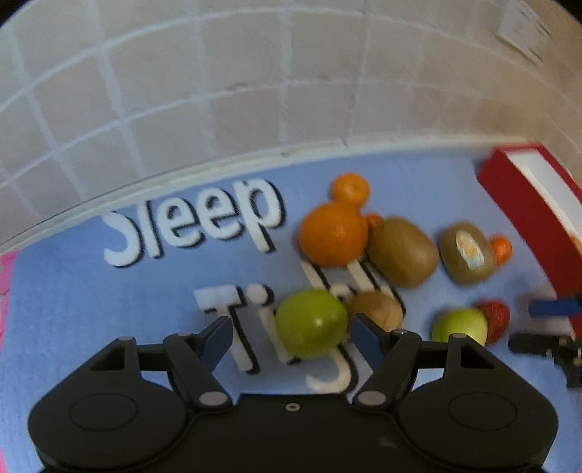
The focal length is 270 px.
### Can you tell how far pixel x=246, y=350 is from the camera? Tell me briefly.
Looks like 194 mm.

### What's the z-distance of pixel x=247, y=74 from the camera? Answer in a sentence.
The depth is 193 mm.

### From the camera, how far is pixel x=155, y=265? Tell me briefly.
Roughly 220 mm from the viewpoint.

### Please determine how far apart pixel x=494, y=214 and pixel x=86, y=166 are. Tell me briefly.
About 483 mm.

